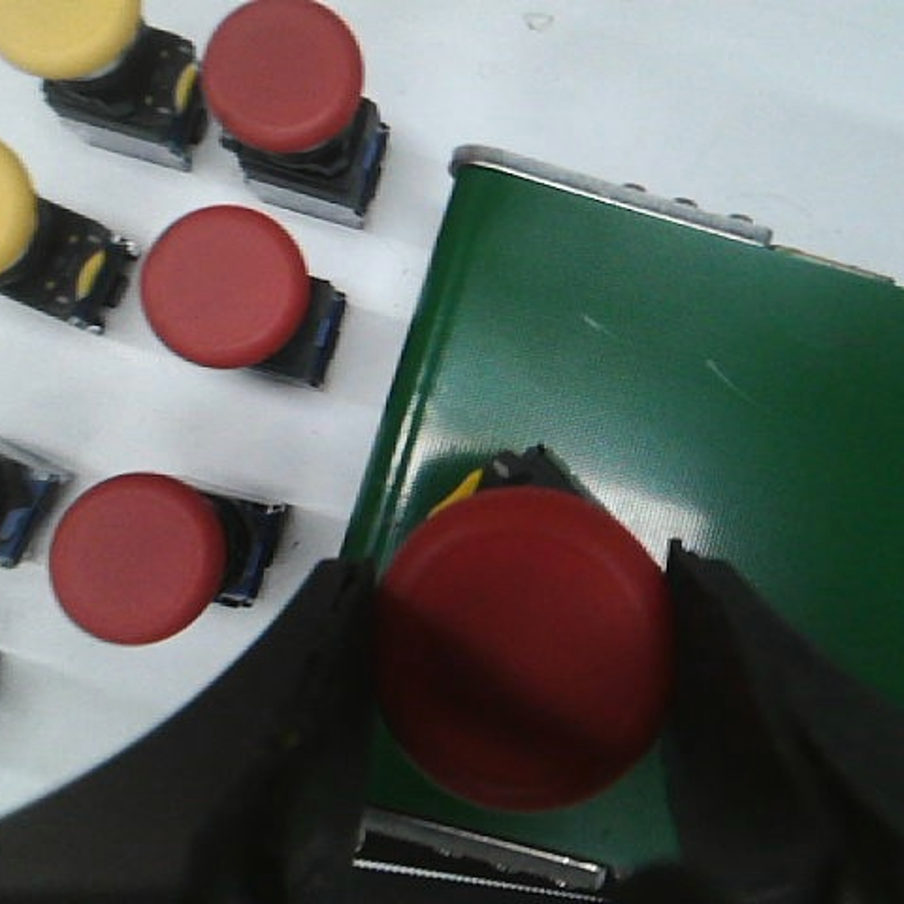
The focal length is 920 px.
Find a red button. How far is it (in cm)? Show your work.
Location: (524, 641)
Edge pixels: (524, 488), (524, 810)
Size in pixels = 810 − 488 = 322 px
Physical size ≈ 3.9 cm
Distance from the camera = focal length × physical size ÷ size in pixels = 920 × 3.9 ÷ 322 = 11.1 cm
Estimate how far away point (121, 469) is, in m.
0.283
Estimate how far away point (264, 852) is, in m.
0.072
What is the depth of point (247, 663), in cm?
9.1
